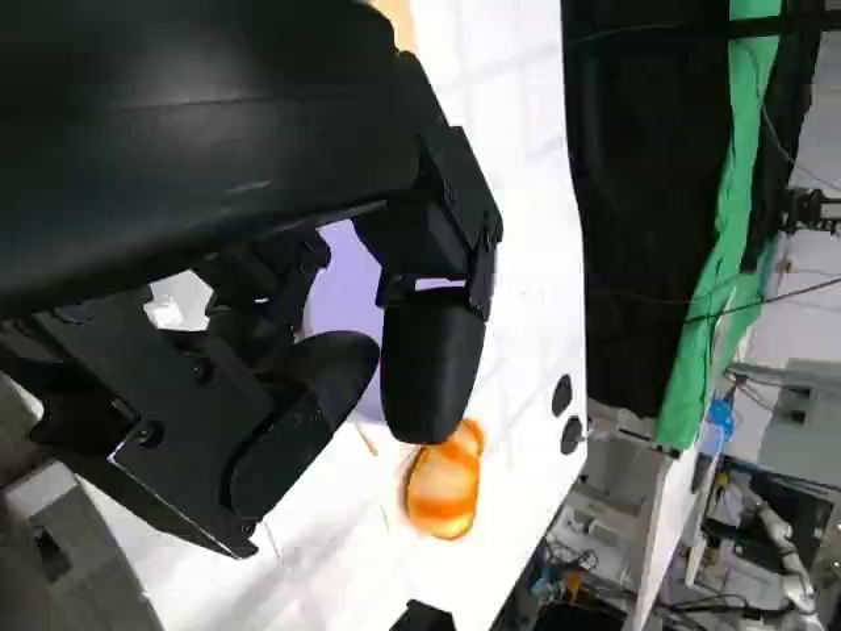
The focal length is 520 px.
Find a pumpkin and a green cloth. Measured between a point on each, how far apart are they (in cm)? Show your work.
Pumpkin: at (443, 485), depth ≈ 41.0 cm
Green cloth: at (729, 209), depth ≈ 83.0 cm
Offset in the image plane ≈ 56.7 cm
Depth offset = 83.0 − 41.0 = 42.0 cm
Distance = √(offset in the image plane² + depth offset²) = √(56.7² + 42.0²) = 70.6 cm
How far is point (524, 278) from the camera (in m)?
0.528
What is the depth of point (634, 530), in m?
1.287
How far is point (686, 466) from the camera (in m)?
1.271
